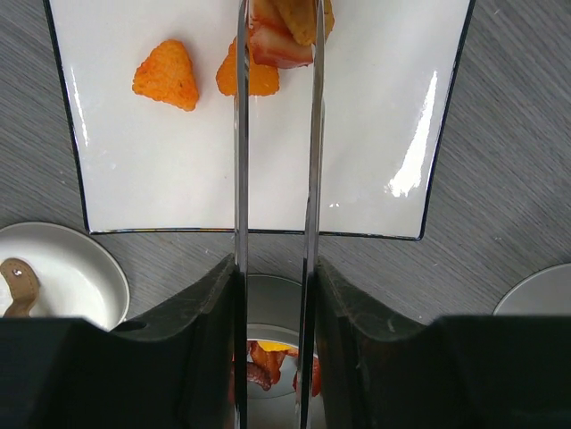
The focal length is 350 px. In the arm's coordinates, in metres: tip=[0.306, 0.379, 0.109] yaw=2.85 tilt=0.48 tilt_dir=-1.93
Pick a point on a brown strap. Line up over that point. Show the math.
Brown strap: at (20, 277)
Where the gripper would land: (272, 198)
Gap right in the picture ≈ -0.168 m
Gap up in the picture ≈ -0.050 m
Picture right, in the arm's axes = (cos(yaw), sin(yaw)) = (cos(2.85), sin(2.85)) = (-0.958, 0.287)
Picture up, in the arm's axes = (-sin(yaw), cos(yaw)) = (-0.287, -0.958)
Move = gap right · picture right + gap up · picture up = -0.168 · (-0.958, 0.287) + (-0.050) · (-0.287, -0.958) = (0.175, 0.000) m
Goal = tip + move = (0.306, 0.379) + (0.175, 0.000) = (0.481, 0.379) m
Distance to move = √(0.175² + 0.000²) = 0.175 m
Lined up before moving (within 0.02 m)? 0.175 ≥ 0.02, so no
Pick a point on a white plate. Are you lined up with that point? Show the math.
White plate: at (155, 163)
Where the gripper would land: (272, 198)
Gap right in the picture ≈ -0.070 m
Gap up in the picture ≈ 0.023 m
Picture right, in the arm's axes = (cos(yaw), sin(yaw)) = (cos(2.85), sin(2.85)) = (-0.958, 0.287)
Picture up, in the arm's axes = (-sin(yaw), cos(yaw)) = (-0.287, -0.958)
Move = gap right · picture right + gap up · picture up = -0.070 · (-0.958, 0.287) + 0.023 · (-0.287, -0.958) = (0.060, -0.042) m
Goal = tip + move = (0.306, 0.379) + (0.060, -0.042) = (0.366, 0.337) m
Distance to move = √(0.060² + (-0.042)²) = 0.073 m
Lined up (within 0.02 m)? 0.073 ≥ 0.02, so no
